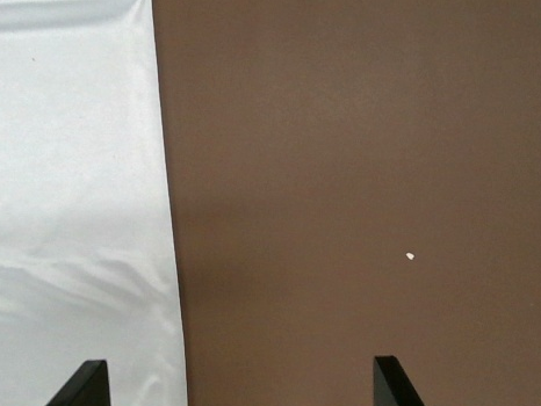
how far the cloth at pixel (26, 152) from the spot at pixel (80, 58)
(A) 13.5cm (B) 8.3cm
A
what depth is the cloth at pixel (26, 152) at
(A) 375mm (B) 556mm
B
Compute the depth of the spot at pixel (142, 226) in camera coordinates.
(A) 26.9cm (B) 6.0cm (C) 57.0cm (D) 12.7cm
C
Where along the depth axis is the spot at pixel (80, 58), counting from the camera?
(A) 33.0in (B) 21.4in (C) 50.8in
B
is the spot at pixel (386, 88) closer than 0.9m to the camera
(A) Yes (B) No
A
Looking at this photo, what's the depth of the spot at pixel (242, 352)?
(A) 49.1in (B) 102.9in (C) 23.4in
C
